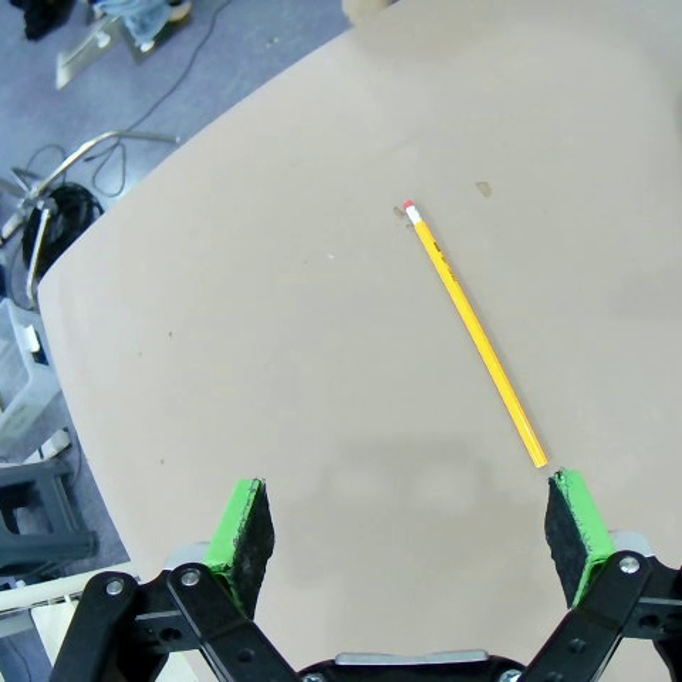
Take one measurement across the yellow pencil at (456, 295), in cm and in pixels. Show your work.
Actual span ≈ 18.3 cm
Endpoints: (409, 202), (543, 464)
Span in pixels = √((543 - 409)² + (464 - 202)²) = 294 px
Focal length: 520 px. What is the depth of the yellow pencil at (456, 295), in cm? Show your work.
Depth = focal length · actual span / span in pixels = 520 · 18.3 / 294 = 32.4 cm
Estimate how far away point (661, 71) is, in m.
0.304
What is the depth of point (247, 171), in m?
0.367
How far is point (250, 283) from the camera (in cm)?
35.2
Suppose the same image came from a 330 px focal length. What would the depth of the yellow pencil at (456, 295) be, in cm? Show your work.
Depth = focal length · actual span / span in pixels = 330 · 18.3 / 294 = 20.5 cm
